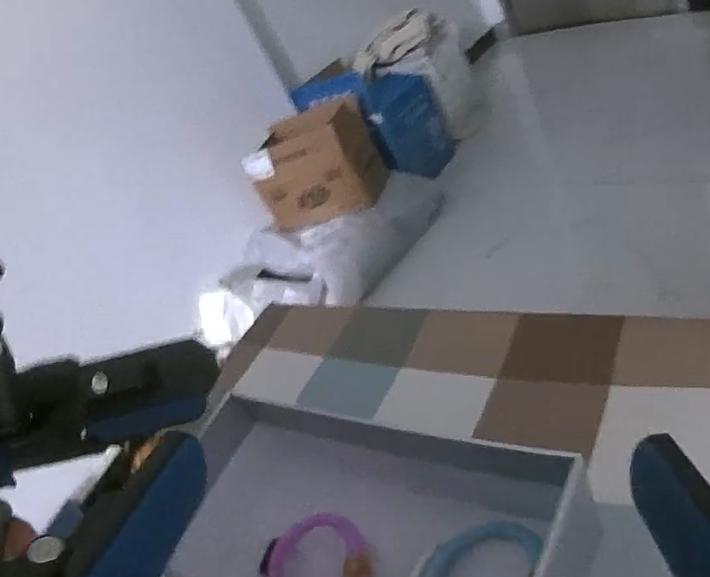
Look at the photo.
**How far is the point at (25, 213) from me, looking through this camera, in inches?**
34.9 in.

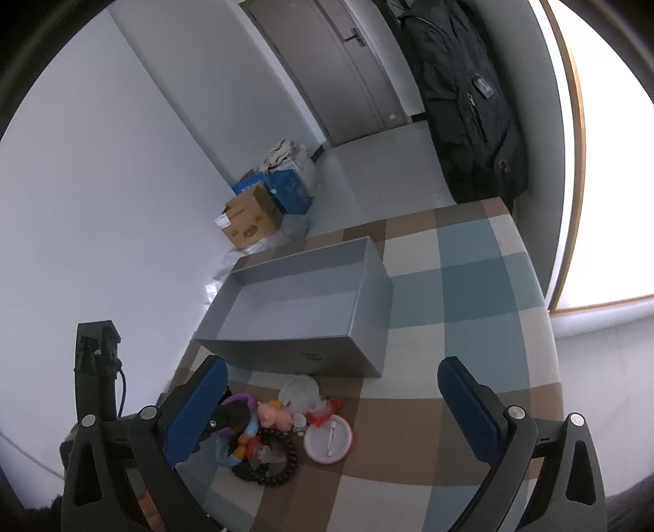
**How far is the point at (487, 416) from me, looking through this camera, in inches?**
2.4 in.

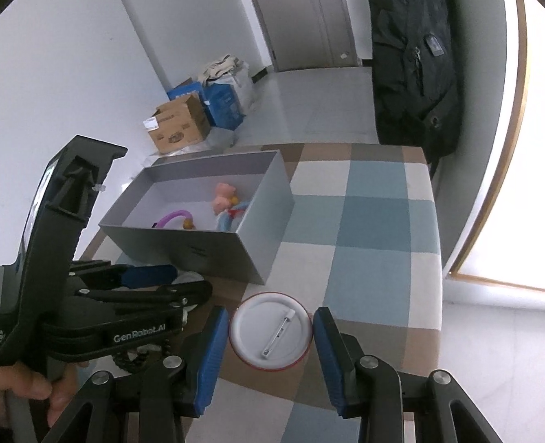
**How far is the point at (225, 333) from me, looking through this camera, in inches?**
4.0 in.

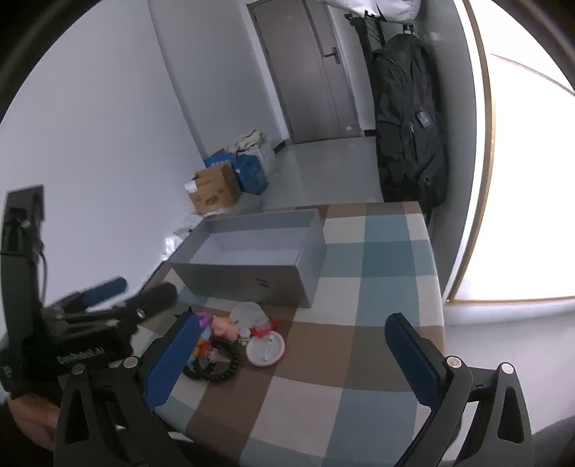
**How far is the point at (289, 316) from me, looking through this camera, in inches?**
9.0 in.

